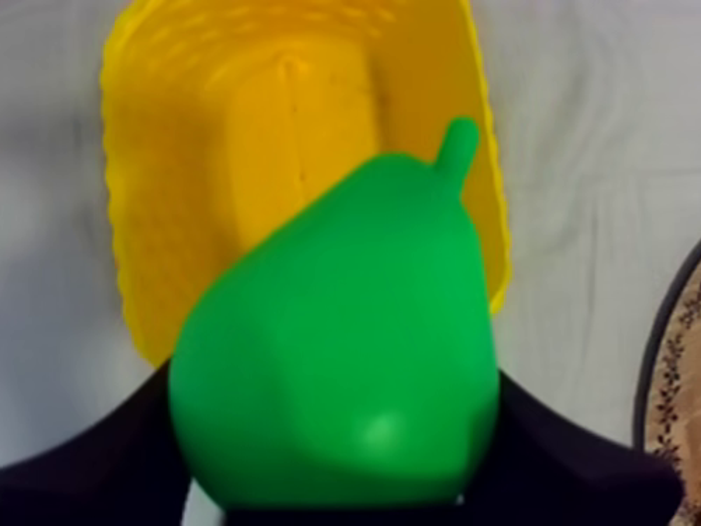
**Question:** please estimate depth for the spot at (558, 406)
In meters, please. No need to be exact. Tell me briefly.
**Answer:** The range from the camera to the spot at (558, 406) is 0.38 m.

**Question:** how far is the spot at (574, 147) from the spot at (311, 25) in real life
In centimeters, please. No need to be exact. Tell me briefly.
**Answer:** Going straight from the spot at (311, 25) to the spot at (574, 147) covers 20 cm.

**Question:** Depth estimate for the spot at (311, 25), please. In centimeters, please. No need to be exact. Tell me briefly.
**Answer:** In camera coordinates, the spot at (311, 25) has a depth of 32 cm.

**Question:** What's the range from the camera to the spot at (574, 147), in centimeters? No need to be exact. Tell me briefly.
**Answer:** The depth of the spot at (574, 147) is 37 cm.

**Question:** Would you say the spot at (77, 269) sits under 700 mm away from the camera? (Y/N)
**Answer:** Y

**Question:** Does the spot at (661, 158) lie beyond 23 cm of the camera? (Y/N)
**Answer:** Y

